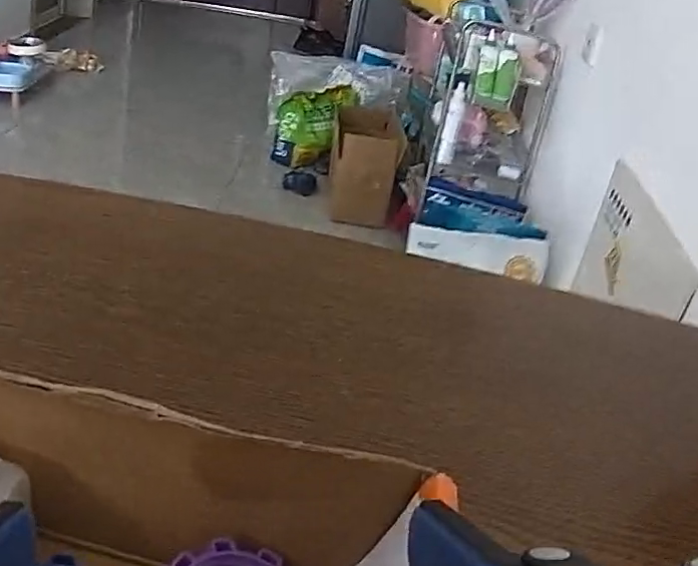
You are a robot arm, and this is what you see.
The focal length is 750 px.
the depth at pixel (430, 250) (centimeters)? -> 151.5 cm.
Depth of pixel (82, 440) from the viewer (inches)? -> 7.5 in.
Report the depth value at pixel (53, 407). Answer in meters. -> 0.187 m.
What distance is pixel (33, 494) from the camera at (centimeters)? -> 20.0 cm.
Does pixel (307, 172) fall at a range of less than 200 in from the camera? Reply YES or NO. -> YES.
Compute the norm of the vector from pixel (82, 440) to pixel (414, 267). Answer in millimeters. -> 259 mm.
